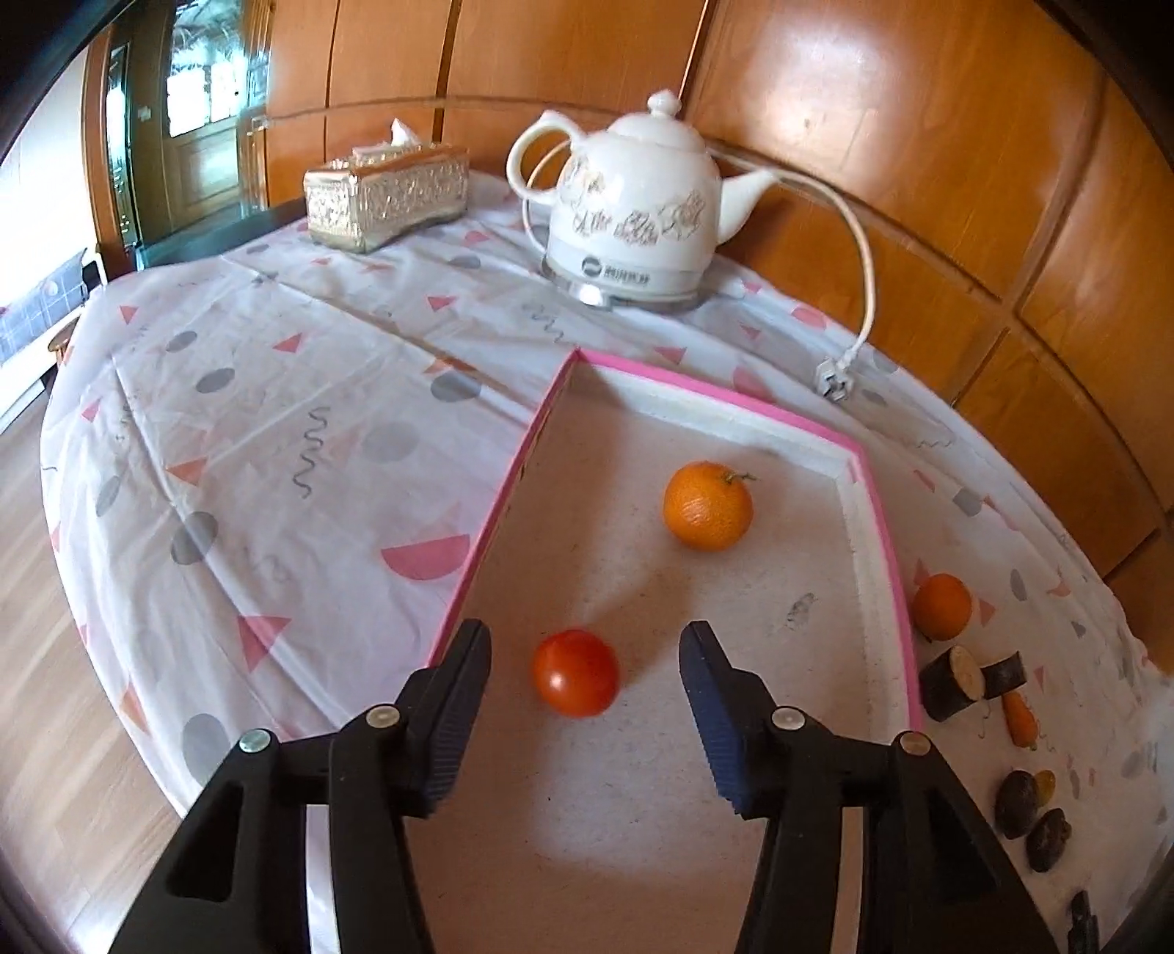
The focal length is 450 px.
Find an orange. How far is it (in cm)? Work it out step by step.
Position in the image: (706, 498)
Edges: (664, 496), (752, 516)
Size in the image = sqrt((752 - 664)**2 + (516 - 496)**2) = 90 px
Physical size ~ 4.0 cm
Depth = focal length * physical size / size in the image = 450 * 4.0 / 90 = 20.0 cm
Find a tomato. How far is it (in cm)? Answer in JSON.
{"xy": [577, 671], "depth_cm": 13.3}
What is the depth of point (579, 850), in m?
0.116
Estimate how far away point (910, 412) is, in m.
0.345
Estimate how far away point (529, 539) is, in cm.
18.7
